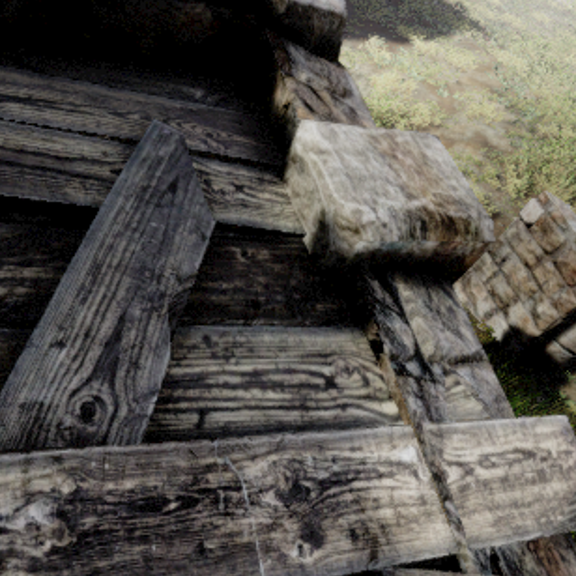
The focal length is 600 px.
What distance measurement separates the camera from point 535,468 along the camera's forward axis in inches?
84.3

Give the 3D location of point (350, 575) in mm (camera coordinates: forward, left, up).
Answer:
(1669, -161, -748)

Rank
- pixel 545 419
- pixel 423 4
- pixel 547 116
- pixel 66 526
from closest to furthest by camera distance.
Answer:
1. pixel 66 526
2. pixel 545 419
3. pixel 547 116
4. pixel 423 4

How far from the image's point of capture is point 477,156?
11.4 m

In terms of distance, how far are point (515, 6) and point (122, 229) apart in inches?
1090

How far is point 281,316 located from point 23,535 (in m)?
1.05

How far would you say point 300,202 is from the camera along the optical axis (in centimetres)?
239

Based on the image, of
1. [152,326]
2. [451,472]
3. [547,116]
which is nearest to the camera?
[152,326]

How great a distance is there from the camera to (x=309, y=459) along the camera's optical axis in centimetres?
174

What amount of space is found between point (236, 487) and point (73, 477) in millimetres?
410

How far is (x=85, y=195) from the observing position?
1.97 m

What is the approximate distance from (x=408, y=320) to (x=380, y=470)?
0.61 m

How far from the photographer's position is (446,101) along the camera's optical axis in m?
12.9

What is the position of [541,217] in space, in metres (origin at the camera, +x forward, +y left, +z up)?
(7.24, -3.03, 0.87)

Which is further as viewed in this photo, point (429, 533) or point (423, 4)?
point (423, 4)

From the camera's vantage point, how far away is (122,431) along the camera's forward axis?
1.55 metres

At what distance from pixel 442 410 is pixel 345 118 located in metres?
1.45

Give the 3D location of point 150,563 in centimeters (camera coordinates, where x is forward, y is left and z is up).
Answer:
(140, 31, -61)

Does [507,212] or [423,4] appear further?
[423,4]

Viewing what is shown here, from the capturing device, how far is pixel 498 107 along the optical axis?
41.9 ft

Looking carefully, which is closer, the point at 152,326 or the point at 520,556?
the point at 152,326

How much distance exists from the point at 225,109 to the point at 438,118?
10.2 metres

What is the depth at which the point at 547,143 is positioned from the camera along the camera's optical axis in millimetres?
11801
